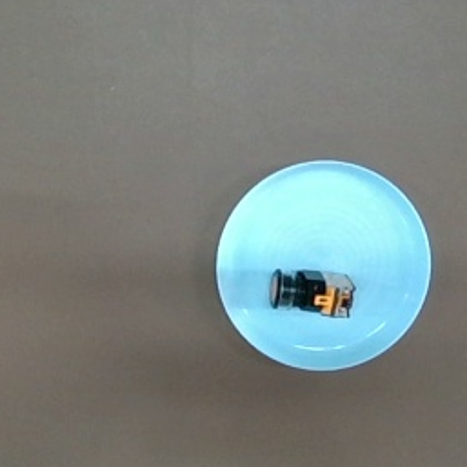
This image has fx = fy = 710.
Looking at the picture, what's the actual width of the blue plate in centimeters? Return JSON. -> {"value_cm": 18.6}
